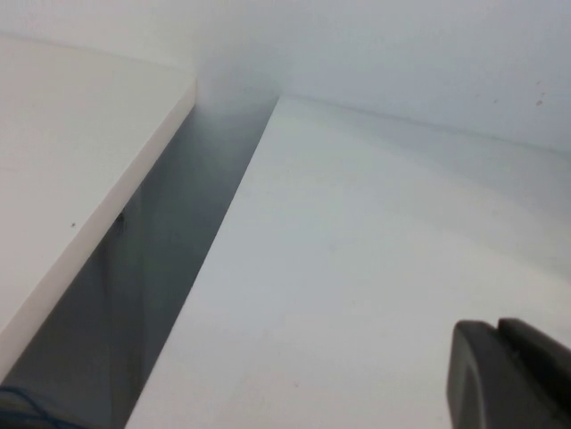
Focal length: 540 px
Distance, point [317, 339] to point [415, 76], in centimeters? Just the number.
34.4
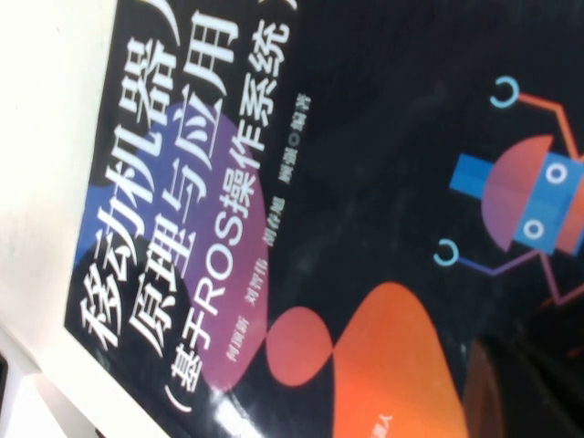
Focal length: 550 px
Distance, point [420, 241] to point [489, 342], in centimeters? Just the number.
3.0
